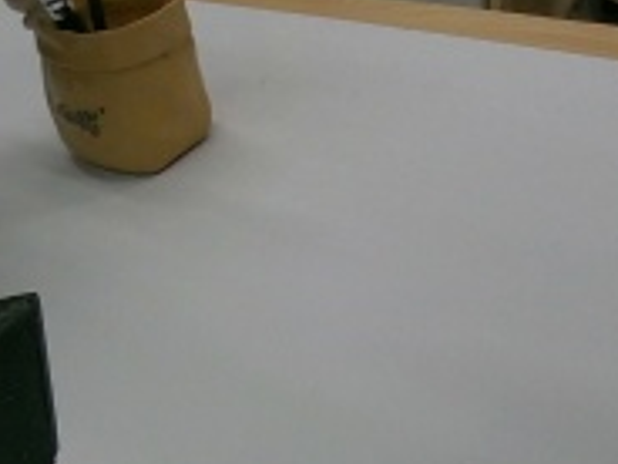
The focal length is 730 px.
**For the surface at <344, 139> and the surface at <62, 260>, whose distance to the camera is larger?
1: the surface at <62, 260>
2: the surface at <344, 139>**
2

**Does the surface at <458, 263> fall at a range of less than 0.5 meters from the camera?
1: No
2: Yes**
2

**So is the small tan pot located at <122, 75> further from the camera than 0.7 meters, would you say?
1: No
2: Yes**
1

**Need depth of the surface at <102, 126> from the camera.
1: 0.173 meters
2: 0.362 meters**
2

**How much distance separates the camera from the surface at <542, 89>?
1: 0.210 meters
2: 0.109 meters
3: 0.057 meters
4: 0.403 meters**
4

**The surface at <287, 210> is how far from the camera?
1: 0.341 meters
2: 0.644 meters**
1

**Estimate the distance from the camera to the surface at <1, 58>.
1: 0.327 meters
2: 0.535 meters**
2

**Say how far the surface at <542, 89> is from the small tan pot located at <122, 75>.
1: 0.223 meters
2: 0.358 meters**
1

